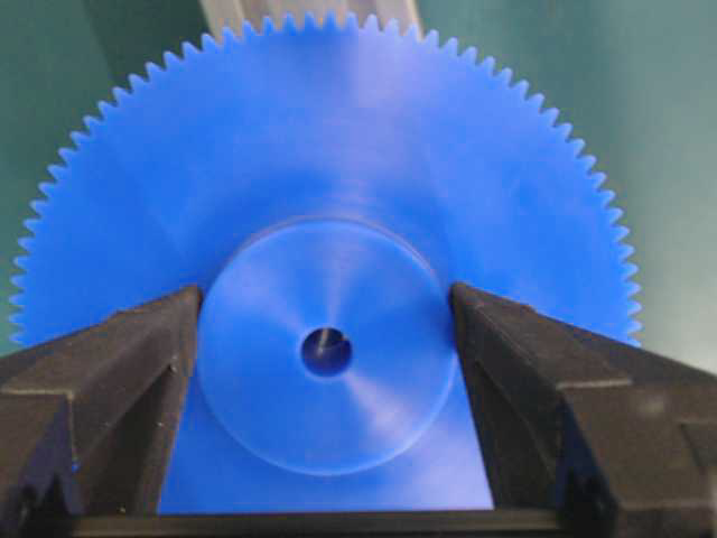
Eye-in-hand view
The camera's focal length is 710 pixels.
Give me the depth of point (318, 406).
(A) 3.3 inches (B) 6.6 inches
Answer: B
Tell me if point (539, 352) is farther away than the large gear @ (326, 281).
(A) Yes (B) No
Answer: B
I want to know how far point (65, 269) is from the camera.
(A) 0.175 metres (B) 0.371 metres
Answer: A
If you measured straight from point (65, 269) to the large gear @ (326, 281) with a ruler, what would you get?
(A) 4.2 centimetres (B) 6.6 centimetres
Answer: B
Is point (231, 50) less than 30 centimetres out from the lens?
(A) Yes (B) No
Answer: A
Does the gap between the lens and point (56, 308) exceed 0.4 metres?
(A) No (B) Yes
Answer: A
